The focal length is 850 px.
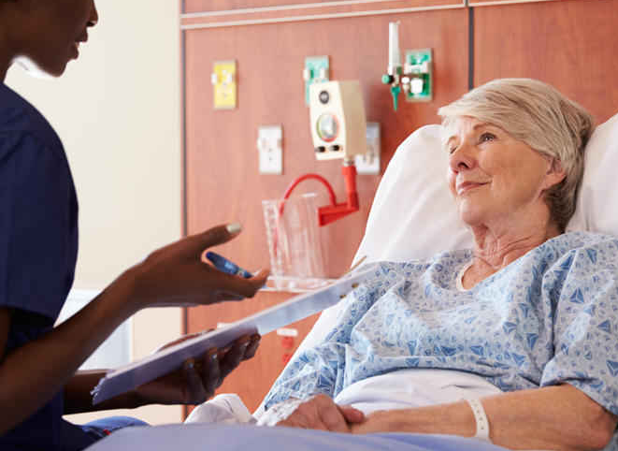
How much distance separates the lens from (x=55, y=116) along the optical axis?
3.67 meters

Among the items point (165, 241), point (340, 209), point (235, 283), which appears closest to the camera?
point (235, 283)

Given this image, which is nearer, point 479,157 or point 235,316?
point 479,157

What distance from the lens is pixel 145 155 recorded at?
3532 millimetres

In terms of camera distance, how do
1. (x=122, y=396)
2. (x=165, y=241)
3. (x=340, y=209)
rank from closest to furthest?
(x=122, y=396) < (x=340, y=209) < (x=165, y=241)

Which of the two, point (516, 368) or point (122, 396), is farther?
point (516, 368)

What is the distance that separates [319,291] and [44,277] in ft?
1.38

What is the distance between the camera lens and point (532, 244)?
6.26 ft

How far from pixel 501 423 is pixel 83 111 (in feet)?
8.67

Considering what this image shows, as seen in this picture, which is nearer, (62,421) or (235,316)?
(62,421)

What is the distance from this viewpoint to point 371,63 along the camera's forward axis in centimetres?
281

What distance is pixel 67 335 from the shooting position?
939mm

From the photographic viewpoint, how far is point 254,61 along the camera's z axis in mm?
2975

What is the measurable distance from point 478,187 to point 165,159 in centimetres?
188

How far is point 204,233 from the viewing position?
1.02m

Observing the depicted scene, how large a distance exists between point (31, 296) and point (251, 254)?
7.00ft

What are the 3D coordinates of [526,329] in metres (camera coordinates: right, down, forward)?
(0.42, 0.20, 1.66)

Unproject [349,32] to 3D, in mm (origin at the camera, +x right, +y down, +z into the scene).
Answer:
(134, -647, 2828)

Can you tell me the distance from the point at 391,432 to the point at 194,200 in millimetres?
1857

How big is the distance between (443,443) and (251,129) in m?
1.94

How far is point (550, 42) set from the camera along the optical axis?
256 cm

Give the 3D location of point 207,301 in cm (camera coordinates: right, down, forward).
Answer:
(-12, 9, 103)

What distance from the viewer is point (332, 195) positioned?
2810 millimetres
